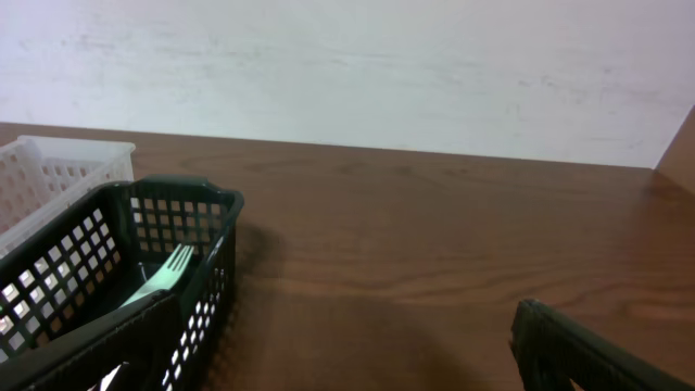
How far must the arm move sideways so the gripper is aligned with the fork? Give it in m. Digits only. Count right as positive.
-0.16

How far does the camera sit from the dark basket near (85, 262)? Give it in m. Digits only.
0.28

Give me the range from the camera to the fork. Give it in m. Digits only.
0.31

Which side of the fingers is the dark basket on, and how far over? Give it in m. Digits only. Use signs: + is right.
-0.21

